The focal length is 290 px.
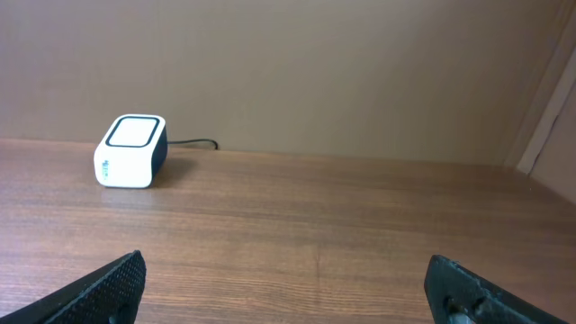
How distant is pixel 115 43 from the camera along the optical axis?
547mm

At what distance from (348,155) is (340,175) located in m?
0.10

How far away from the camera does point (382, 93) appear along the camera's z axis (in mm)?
588

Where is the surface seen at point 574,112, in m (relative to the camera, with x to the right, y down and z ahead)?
(0.548, -0.091, 0.549)

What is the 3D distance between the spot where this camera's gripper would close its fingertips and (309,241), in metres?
0.30

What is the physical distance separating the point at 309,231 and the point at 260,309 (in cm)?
13.7

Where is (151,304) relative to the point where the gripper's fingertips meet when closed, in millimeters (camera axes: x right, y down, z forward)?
(-131, 106, 189)

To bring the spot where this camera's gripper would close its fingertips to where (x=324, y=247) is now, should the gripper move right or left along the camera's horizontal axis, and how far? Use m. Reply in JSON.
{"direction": "right", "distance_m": 0.050}

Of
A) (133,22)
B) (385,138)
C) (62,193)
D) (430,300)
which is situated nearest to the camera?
(430,300)

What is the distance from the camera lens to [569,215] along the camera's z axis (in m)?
0.48

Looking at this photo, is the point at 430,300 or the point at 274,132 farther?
the point at 274,132

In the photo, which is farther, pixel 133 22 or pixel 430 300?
pixel 133 22

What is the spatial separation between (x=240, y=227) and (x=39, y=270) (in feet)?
0.74

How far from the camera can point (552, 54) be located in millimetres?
555

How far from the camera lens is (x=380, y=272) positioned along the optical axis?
34.1 centimetres

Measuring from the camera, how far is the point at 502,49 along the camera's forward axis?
55.1cm

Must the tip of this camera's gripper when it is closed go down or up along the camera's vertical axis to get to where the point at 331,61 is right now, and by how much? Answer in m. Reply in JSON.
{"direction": "up", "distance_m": 0.226}

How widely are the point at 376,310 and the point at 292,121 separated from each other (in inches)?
15.87

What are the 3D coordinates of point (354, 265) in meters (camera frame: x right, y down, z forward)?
(0.082, 0.125, 0.349)

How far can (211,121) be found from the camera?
61.3 centimetres

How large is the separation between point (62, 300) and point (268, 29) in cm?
54.7

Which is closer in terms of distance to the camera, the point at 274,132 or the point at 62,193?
the point at 62,193

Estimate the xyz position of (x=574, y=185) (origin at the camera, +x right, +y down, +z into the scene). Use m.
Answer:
(0.534, 0.046, 0.535)

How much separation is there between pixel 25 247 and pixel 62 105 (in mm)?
371

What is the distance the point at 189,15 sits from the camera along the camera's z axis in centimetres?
52.7

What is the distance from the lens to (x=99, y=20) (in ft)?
1.74

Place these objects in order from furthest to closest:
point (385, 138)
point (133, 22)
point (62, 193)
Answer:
point (385, 138), point (133, 22), point (62, 193)
